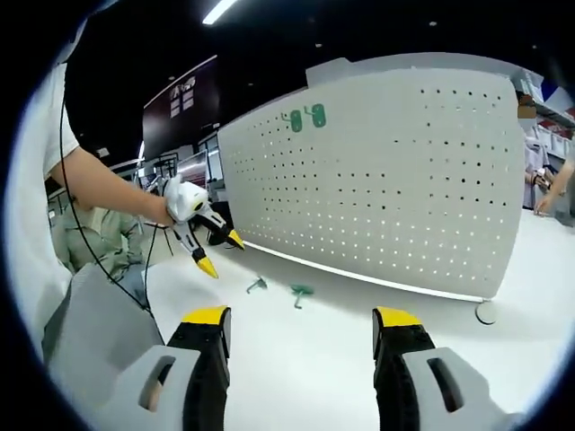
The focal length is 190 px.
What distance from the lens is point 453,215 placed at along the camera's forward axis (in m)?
0.21

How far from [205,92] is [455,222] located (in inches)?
34.45

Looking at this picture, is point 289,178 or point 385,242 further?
point 289,178

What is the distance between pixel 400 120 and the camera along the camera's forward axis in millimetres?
220

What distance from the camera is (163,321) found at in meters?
0.27

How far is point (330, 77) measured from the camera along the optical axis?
231.2 centimetres

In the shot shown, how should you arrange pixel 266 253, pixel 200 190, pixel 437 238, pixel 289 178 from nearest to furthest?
1. pixel 437 238
2. pixel 200 190
3. pixel 289 178
4. pixel 266 253

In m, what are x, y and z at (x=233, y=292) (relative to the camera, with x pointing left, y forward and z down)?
(0.137, 0.361, 0.149)

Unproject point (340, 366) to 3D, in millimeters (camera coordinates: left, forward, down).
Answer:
(-52, 184, 185)

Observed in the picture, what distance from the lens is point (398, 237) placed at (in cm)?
28.3

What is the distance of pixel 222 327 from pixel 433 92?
33.9cm

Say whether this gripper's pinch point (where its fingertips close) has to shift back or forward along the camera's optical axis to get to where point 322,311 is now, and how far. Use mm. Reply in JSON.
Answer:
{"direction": "forward", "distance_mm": 164}

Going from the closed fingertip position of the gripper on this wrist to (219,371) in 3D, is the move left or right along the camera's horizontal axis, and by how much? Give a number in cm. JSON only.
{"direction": "left", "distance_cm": 4.8}

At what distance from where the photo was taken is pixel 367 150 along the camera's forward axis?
26.9cm

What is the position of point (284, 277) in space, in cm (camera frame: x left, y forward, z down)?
(3.1, 40.2, 12.2)

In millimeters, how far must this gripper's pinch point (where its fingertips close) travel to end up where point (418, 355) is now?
86

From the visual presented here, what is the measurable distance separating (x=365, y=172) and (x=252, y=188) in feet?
0.98

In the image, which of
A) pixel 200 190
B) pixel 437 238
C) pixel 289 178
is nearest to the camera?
pixel 437 238

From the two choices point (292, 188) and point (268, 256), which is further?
point (268, 256)

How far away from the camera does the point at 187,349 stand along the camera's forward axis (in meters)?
0.06

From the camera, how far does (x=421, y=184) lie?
0.23 m

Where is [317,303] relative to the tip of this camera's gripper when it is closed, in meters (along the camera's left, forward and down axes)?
(-0.022, 0.185, 0.089)

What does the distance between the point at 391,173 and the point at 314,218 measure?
7.03 inches

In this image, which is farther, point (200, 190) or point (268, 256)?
point (268, 256)

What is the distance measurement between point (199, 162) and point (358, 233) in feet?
2.55

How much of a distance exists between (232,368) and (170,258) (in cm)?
50.7

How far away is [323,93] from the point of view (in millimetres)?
274
